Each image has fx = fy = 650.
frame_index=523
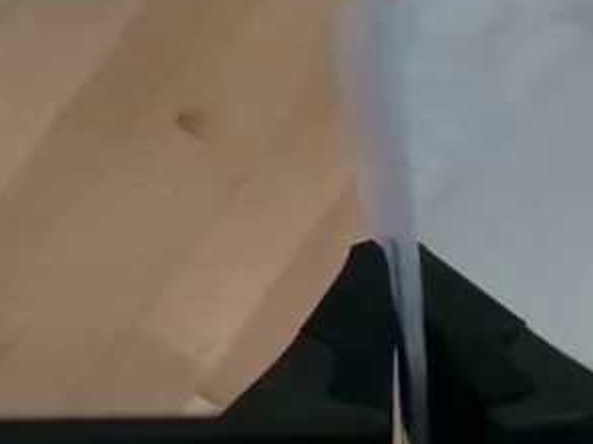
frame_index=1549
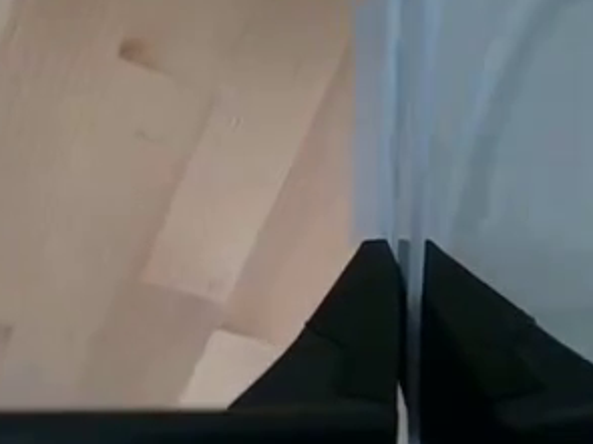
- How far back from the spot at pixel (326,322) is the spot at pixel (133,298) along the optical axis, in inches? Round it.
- 10 in
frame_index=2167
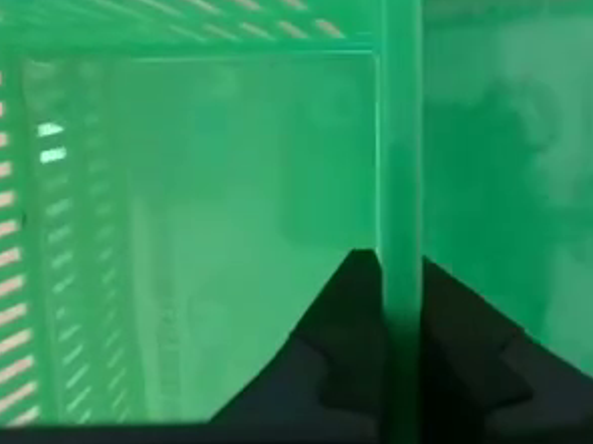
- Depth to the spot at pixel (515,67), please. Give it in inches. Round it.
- 9 in
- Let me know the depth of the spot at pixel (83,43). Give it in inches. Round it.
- 7 in
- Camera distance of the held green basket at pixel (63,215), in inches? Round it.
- 7 in
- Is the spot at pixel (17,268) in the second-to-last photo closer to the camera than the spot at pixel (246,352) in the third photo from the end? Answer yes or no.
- Yes
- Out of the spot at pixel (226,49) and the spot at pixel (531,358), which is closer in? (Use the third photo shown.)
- The spot at pixel (531,358)
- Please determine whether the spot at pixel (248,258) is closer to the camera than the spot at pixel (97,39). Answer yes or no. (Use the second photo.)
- No
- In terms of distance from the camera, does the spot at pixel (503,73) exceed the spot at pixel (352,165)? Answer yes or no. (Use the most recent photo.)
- Yes
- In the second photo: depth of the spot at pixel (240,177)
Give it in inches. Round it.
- 13 in
